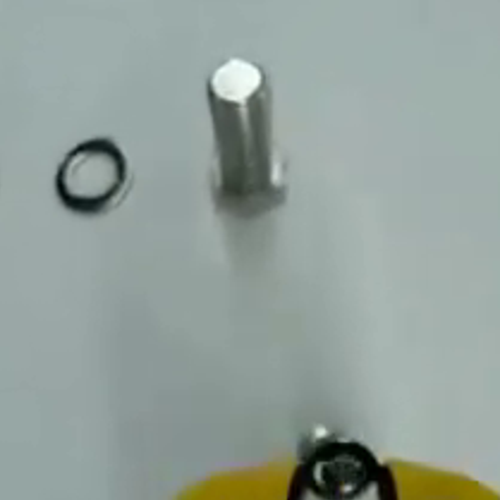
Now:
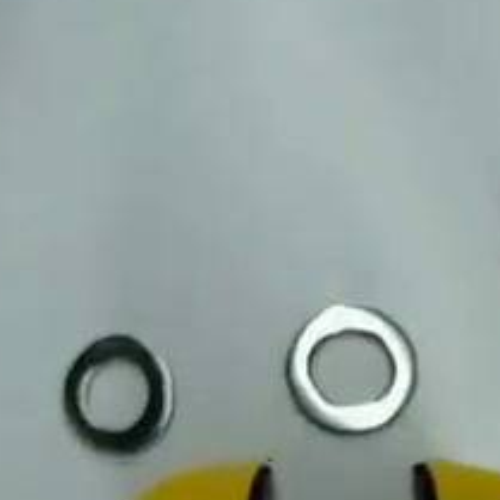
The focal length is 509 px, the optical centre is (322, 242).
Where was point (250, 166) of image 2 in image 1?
[79, 57]
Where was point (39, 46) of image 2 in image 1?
out of view
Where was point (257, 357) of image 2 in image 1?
[53, 174]
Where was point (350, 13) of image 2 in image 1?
out of view
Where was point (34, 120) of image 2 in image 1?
out of view
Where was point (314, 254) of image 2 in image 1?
[101, 113]
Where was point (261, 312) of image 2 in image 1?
[62, 147]
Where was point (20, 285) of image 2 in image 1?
out of view
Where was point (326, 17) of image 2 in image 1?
out of view
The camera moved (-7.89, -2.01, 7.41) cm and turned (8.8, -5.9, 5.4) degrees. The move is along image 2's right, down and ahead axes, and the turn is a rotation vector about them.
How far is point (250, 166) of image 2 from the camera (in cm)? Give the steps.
Same point in image 1: (79, 57)
Lens distortion: too large to triangulate
Estimated depth ~ 16.8 cm
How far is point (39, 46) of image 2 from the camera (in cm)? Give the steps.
Same point in image 1: out of view, so can't triangulate
Estimated depth ~ 21.6 cm
